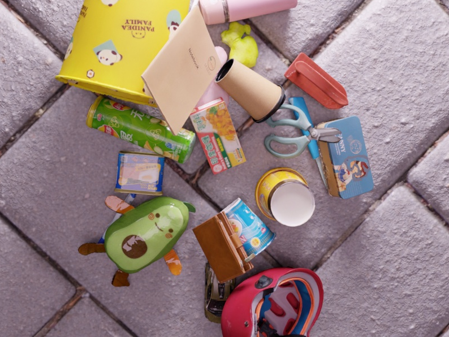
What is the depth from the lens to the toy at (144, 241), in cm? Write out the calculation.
Edge pixels: (79, 252), (195, 208)
Real size across the view ≈ 25.9 cm
Size in pixels = √((195 - 79)² + (252 - 208)²) = 124 px
Focal length ≈ 520 px
Depth = focal length × real size / size in pixels = 520 × 25.9 / 124 = 108.6 cm
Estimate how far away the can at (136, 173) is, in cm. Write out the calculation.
Edge pixels: (117, 171), (162, 175)
Real size across the view ≈ 9.7 cm
Size in pixels = √((162 - 117)² + (175 - 171)²) = 45 px
Depth = focal length × real size / size in pixels = 520 × 9.7 / 45 = 112.1 cm
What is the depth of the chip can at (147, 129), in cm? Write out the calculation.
Edge pixels: (88, 109), (192, 150)
Real size across the view ≈ 22.9 cm
Size in pixels = √((192 - 88)² + (150 - 109)²) = 112 px
Depth = focal length × real size / size in pixels = 520 × 22.9 / 112 = 106.3 cm
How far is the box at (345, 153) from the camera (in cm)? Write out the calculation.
Edge pixels: (336, 119), (353, 196)
Real size across the view ≈ 17.0 cm
Size in pixels = √((353 - 336)² + (196 - 119)²) = 79 px
Depth = focal length × real size / size in pixels = 520 × 17.0 / 79 = 111.9 cm
